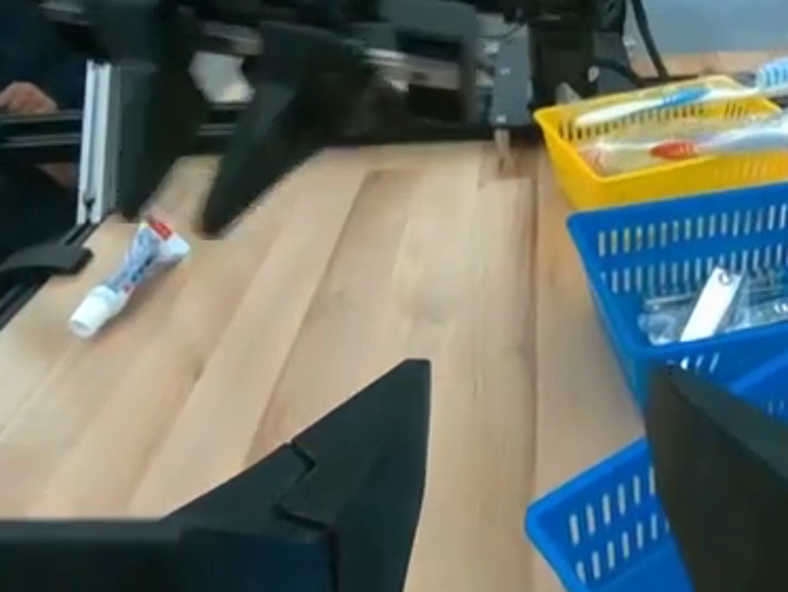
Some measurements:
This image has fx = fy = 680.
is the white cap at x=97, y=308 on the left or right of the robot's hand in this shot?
Left

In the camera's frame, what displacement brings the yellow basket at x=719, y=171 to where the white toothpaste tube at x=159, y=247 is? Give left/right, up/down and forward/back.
Left: 35.9 cm, down: 4.5 cm, forward: 3.7 cm

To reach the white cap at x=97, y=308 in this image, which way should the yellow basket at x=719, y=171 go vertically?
Down

